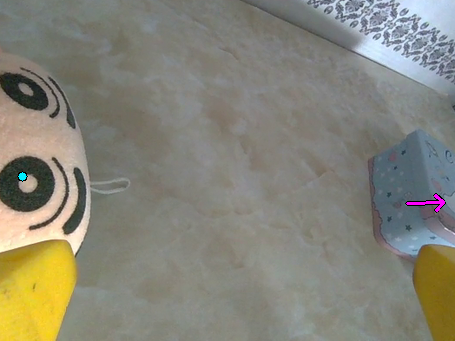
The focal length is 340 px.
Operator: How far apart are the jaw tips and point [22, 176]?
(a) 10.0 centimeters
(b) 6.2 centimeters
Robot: (a) 10.0 centimeters
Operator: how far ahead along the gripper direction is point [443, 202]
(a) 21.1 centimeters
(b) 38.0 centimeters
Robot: (a) 21.1 centimeters
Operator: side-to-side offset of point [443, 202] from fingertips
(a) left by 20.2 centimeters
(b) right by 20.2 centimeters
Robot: (b) right by 20.2 centimeters
